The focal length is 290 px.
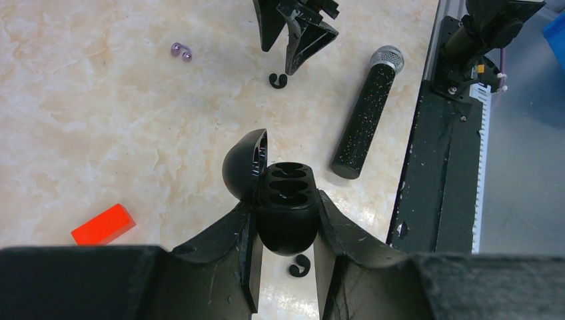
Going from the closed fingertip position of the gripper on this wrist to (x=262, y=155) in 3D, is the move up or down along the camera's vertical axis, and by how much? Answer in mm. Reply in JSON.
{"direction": "up", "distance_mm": 21}

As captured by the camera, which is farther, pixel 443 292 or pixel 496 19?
pixel 496 19

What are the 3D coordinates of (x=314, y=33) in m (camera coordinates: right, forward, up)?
(0.032, 0.327, 0.145)

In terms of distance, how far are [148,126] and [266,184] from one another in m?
0.300

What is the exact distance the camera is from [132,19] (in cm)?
41.5

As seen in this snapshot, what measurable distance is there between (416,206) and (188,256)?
395 mm

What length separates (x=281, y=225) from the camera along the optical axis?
10.3cm

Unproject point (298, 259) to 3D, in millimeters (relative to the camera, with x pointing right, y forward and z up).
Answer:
(13, 339, -117)

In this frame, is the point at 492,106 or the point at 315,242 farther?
the point at 492,106

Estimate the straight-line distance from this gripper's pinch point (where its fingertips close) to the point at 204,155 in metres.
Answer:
0.242

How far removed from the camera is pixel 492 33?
16.52 inches

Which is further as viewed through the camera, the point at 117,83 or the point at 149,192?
the point at 117,83

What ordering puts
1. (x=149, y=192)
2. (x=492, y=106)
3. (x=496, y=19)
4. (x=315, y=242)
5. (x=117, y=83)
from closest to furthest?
(x=315, y=242)
(x=149, y=192)
(x=117, y=83)
(x=496, y=19)
(x=492, y=106)

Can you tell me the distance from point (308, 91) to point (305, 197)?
1.139 feet

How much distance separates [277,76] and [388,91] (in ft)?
0.542

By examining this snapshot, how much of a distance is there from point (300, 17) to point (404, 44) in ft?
1.049

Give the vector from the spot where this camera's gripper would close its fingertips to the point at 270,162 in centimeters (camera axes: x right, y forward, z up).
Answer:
(-2.2, 23.2, 1.6)

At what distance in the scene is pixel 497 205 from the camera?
0.430m

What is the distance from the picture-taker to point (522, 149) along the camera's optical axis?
482 millimetres

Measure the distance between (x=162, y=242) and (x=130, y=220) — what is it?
43 mm

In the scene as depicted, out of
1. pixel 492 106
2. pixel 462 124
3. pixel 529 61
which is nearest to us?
pixel 462 124

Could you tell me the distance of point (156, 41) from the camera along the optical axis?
0.411 metres

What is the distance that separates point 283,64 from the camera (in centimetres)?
44.5

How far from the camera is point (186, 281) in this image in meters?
0.044

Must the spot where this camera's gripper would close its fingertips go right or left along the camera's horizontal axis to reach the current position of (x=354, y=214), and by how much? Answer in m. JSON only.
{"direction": "right", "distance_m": 0.089}

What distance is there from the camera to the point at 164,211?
13.06 inches

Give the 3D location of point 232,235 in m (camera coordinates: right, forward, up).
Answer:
(-0.016, 0.086, -0.022)
